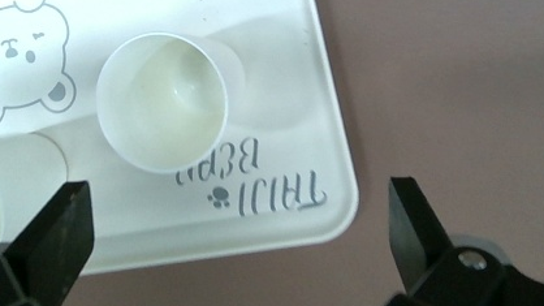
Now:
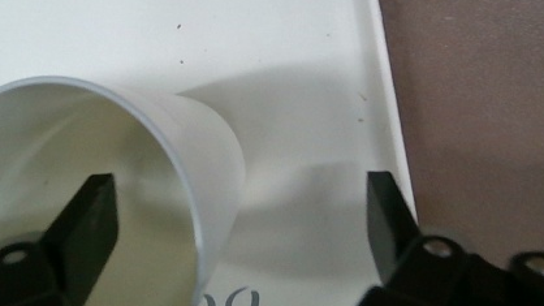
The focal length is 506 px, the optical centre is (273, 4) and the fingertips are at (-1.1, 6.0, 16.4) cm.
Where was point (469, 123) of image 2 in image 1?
[363, 41]
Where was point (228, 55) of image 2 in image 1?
[230, 13]
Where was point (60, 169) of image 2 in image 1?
[148, 79]
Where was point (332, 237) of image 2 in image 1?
[294, 108]
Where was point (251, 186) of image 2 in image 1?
[249, 84]
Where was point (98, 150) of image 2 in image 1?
[164, 70]
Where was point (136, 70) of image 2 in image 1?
[179, 25]
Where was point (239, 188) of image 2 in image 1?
[242, 85]
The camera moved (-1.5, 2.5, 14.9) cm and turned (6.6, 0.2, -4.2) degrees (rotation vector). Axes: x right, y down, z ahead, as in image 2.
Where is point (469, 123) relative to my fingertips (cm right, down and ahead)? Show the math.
Same point in image 1: (363, 41)
Lens distortion: small
Without the rotation = (363, 41) rotated by (-6.6, -0.2, 4.2) degrees = (357, 107)
Shift in x = 357 - 469 = -112 px
Pixels from centre = 357 - 273 = 84 px
Depth = (focal length * move right - pixels from centre * move ahead) / shift = (506 * (-1.5) - 84 * 14.9) / (-112) = (-759 - 1251.6) / (-112) = -2010.6 / (-112) = 18.0 cm
Right of the camera = (x - centre x) * depth / focal length = (469 - 273) * 18.0 / 506 = 7.0 cm
Down from the camera = (y - centre y) * depth / focal length = (123 - 4) * 18.0 / 506 = 4.2 cm
From the fingertips = (right, down, depth) - fingertips = (7.0, 4.2, 18.0) - (-1.1, 6.0, 16.4) = (8.1, -1.8, 1.6) cm
Between the fingers? no
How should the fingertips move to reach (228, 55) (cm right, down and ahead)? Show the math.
Same point in image 1: (230, 13)
Lens distortion: small, but the point shifts too little to triangulate reliably
Depth ≈ 19.7 cm
Right of the camera = (x - centre x) * depth / focal length = (228 - 273) * 19.7 / 506 = -1.8 cm
Down from the camera = (y - centre y) * depth / focal length = (55 - 4) * 19.7 / 506 = 2.0 cm
From the fingertips = (right, down, depth) - fingertips = (-1.8, 2.0, 19.7) - (-1.1, 6.0, 16.4) = (-0.7, -4.0, 3.3) cm
Between the fingers? no
